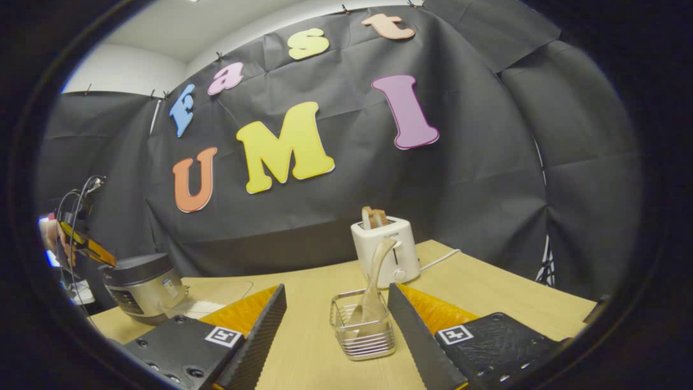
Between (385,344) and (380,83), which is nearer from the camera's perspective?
(385,344)

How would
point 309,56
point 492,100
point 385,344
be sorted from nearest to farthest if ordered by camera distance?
point 385,344 → point 492,100 → point 309,56

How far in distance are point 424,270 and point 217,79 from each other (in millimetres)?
1394

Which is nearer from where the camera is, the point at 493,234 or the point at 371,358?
the point at 371,358

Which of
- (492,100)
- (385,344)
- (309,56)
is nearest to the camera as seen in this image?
(385,344)

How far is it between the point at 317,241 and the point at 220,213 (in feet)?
1.49

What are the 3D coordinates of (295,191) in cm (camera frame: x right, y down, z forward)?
(-18.5, -1.7, 74.0)

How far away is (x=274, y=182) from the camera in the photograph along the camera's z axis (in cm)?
75.4

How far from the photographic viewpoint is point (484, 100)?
61.4cm

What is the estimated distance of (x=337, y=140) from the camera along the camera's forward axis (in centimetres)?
72.5

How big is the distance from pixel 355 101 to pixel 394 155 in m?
0.28

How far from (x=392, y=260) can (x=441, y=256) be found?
0.757 ft

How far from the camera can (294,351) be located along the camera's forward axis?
0.25 meters

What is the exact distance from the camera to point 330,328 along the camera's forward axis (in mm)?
329

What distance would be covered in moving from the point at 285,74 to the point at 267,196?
628 millimetres

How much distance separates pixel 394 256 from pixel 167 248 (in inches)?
47.64

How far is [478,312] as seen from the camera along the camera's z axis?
25.5 centimetres

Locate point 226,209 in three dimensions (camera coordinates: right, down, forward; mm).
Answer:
(-505, 59, 778)

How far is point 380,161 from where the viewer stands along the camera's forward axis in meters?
0.70

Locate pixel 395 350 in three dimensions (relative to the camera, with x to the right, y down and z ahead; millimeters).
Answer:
(80, 261, 222)

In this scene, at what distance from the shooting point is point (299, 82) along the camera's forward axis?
2.487 feet

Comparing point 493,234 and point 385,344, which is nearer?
point 385,344

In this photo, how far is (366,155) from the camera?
2.312ft
